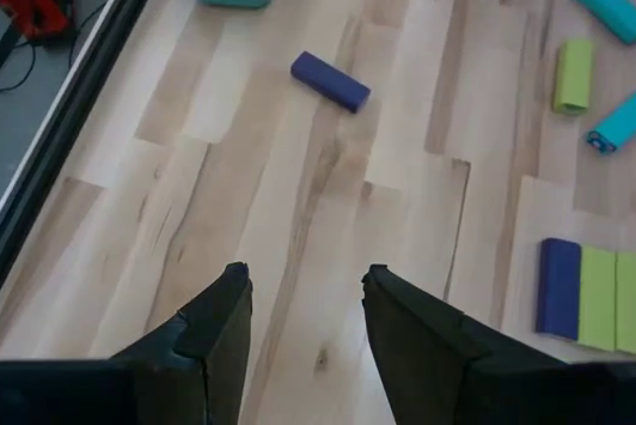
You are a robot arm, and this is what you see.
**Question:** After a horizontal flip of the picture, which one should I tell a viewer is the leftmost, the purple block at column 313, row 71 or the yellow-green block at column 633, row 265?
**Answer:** the yellow-green block

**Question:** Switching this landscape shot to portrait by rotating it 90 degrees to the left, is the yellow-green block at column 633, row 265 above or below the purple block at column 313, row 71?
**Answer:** above

